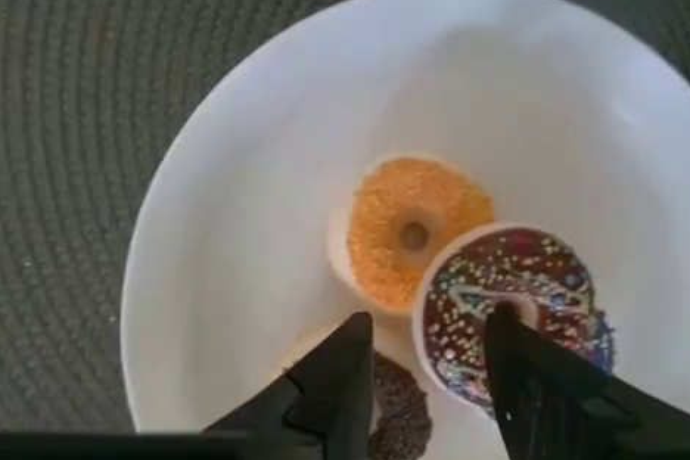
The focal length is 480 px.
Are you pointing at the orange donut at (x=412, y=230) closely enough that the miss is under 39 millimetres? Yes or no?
yes

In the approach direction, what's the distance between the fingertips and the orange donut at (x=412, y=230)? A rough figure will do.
about 3 centimetres

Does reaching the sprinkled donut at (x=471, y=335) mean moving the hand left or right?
right

